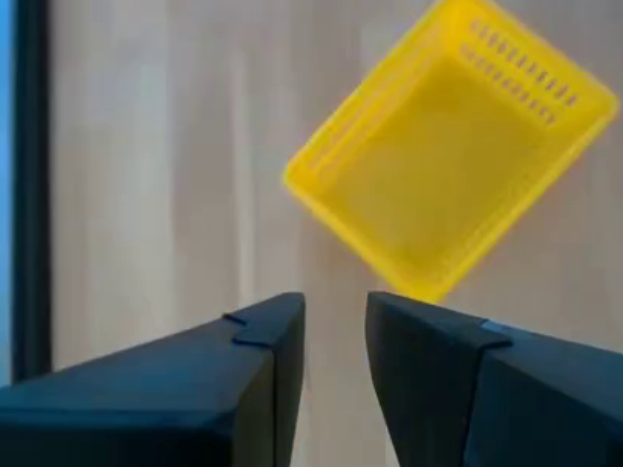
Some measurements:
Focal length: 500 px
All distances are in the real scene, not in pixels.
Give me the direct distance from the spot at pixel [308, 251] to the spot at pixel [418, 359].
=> Roughly 26.4 centimetres
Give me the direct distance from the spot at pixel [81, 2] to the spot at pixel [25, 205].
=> Roughly 17.3 centimetres
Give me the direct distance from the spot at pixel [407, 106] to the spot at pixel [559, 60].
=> Roughly 9.8 centimetres
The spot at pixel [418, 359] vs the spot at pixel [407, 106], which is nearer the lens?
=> The spot at pixel [418, 359]
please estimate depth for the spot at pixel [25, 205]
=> Roughly 36.9 centimetres
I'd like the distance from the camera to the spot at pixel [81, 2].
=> Roughly 39.3 centimetres
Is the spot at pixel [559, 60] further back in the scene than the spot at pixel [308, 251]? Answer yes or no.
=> No
